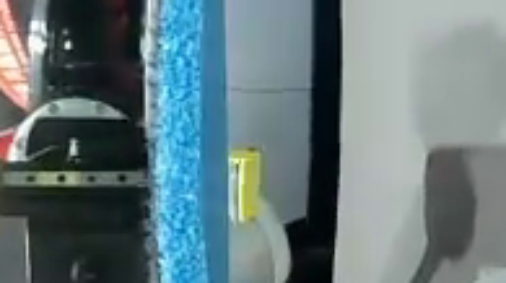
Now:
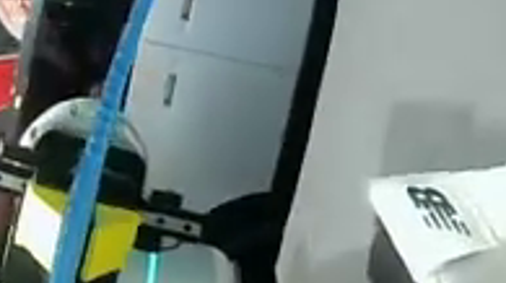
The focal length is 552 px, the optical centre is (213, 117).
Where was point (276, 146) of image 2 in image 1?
[304, 172]
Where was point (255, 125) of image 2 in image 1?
[279, 152]
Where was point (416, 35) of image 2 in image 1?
[438, 38]
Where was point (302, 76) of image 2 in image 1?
[316, 93]
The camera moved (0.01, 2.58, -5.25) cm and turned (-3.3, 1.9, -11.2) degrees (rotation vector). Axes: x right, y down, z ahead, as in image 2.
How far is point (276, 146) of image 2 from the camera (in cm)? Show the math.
In image 1: (304, 172)
Lens distortion: small
Without the rotation = (304, 172) rotated by (3.3, -1.9, 11.2) degrees = (276, 155)
Shift in y = 155 - 146 = 9 px, too small to triangulate
Depth ≈ 276.2 cm
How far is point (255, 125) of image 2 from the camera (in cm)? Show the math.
In image 1: (279, 152)
Lens distortion: small
Without the rotation = (279, 152) rotated by (3.3, -1.9, 11.2) degrees = (256, 131)
Shift in y = 131 - 125 = 6 px, too small to triangulate
Depth ≈ 274.2 cm
